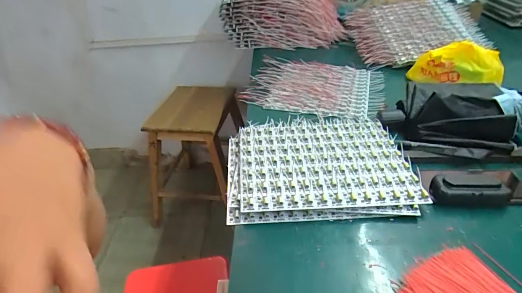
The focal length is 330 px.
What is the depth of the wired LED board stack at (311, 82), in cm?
89.0
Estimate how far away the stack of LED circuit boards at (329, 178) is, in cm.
60.5
